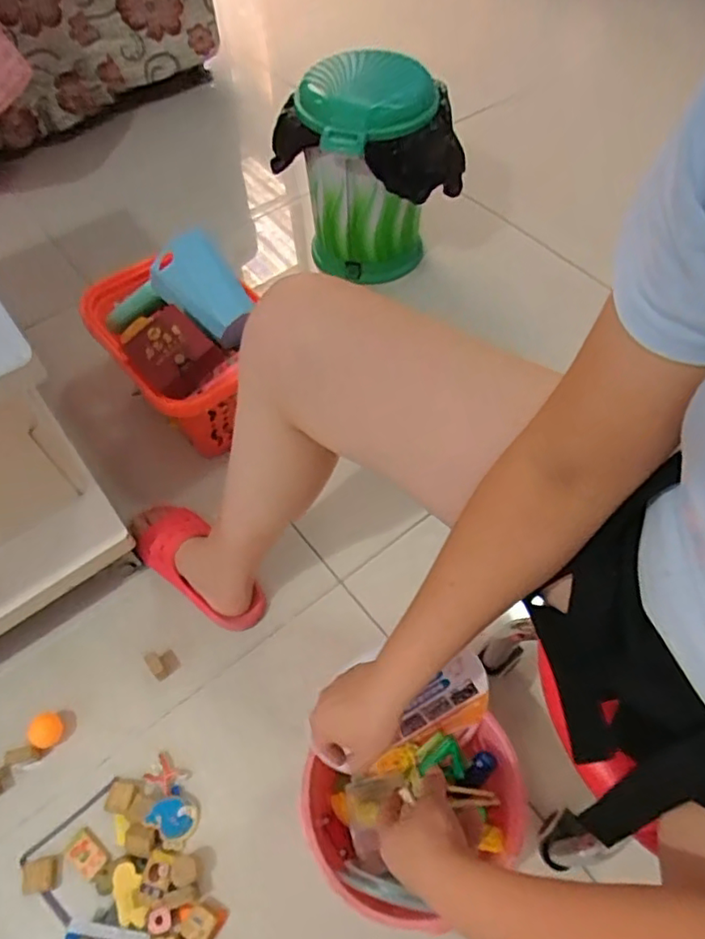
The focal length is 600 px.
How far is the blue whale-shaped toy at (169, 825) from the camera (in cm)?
70.5
